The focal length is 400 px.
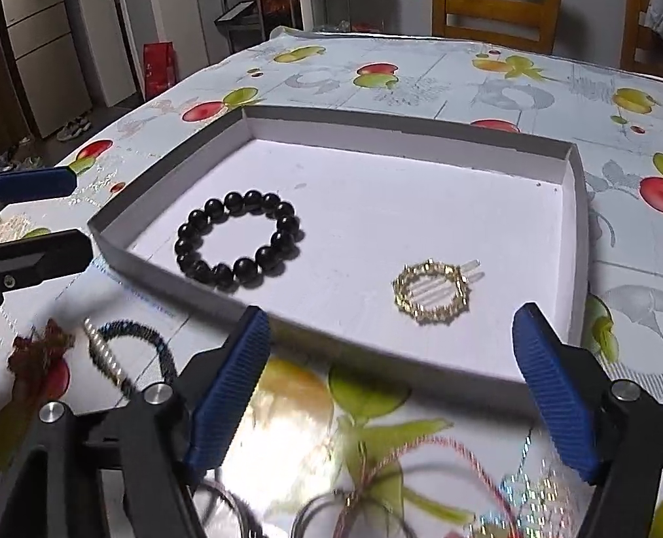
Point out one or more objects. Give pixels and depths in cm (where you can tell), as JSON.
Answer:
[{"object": "gold ring-shaped hair clip", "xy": [430, 291]}, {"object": "shallow grey-white tray", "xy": [419, 129], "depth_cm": 28.9}, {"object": "red string bracelet", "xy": [459, 495]}, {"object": "black bead bracelet", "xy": [239, 238]}]

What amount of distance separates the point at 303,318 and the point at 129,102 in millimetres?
3397

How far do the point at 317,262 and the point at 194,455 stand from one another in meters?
0.179

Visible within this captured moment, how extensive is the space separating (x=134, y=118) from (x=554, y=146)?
0.504 meters

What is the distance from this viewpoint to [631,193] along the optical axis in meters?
0.248

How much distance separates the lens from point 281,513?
0.146 metres

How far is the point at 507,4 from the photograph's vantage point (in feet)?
2.948

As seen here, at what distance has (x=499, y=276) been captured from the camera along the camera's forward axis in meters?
0.215

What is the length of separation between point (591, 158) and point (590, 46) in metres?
1.064

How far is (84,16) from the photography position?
7.591 ft

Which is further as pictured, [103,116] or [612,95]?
[103,116]

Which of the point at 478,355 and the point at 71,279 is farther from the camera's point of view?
the point at 71,279

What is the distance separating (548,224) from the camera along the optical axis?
235 mm

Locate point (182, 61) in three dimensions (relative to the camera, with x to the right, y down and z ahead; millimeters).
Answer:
(-1004, -1282, 2219)

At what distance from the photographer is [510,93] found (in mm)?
396

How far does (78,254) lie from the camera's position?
0.144 m

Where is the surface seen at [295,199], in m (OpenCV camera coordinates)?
(-0.027, -0.051, 0.293)

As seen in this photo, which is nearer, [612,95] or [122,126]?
[612,95]
